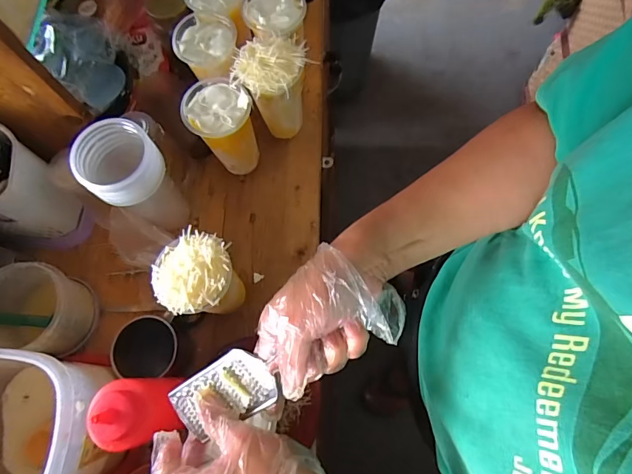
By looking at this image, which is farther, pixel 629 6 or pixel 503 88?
pixel 503 88

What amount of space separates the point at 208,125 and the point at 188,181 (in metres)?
0.161

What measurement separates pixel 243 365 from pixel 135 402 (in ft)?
0.432

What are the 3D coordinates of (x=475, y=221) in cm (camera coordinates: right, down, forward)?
(13.4, -1.3, 34.9)

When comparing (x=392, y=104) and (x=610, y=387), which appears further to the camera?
(x=392, y=104)

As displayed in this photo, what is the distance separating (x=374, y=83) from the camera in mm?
1798

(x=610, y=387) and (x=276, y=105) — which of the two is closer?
(x=610, y=387)

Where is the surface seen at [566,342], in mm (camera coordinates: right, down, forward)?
(158, 66, 261)

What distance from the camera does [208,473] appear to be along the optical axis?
0.327 metres

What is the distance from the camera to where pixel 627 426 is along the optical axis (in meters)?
0.202

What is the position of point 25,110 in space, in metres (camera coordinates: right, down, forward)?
(-0.364, -0.159, 0.540)

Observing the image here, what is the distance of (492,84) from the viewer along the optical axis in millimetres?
1785

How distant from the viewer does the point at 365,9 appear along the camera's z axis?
1.197 m

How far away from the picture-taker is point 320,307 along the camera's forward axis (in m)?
0.302

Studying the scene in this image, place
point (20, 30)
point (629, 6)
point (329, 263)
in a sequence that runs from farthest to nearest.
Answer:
point (629, 6)
point (20, 30)
point (329, 263)

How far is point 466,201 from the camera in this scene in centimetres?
33.9

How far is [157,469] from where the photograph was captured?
36.2 centimetres

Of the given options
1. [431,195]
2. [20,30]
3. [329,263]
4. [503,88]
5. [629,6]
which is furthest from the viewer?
[503,88]

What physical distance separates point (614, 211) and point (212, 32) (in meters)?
0.568

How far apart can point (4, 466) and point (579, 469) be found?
615 millimetres

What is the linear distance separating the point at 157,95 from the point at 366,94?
1268mm

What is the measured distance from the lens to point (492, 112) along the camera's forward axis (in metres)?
1.738

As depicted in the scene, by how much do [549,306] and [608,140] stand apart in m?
0.113
